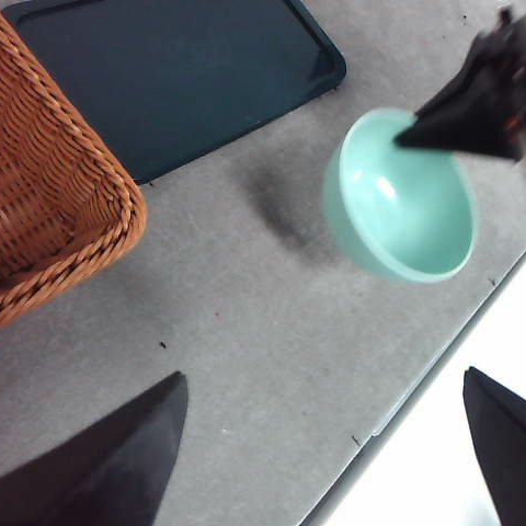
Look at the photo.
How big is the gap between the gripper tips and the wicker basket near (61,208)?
~27.8 cm.
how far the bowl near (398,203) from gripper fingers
~30.4 cm.
